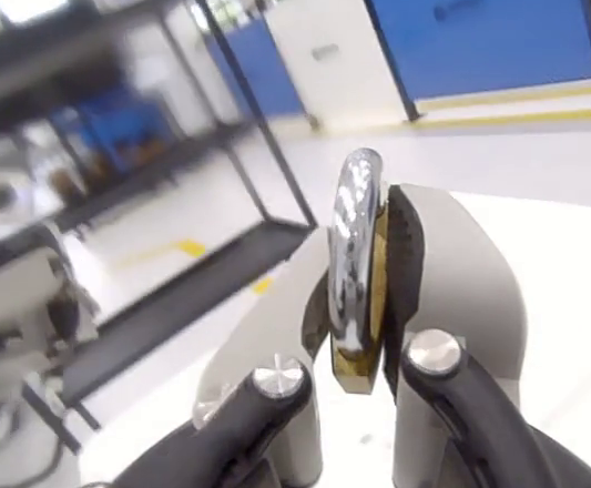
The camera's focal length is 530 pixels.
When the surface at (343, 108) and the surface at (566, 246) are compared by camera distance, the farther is the surface at (343, 108).
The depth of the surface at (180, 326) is 1.36m.
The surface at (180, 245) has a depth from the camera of 3.11m.
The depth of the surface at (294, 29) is 3.69m.
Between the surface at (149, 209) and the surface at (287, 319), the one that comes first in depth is the surface at (287, 319).
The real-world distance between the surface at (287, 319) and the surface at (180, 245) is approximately 3.07m.
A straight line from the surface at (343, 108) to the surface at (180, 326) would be 2.81m long.
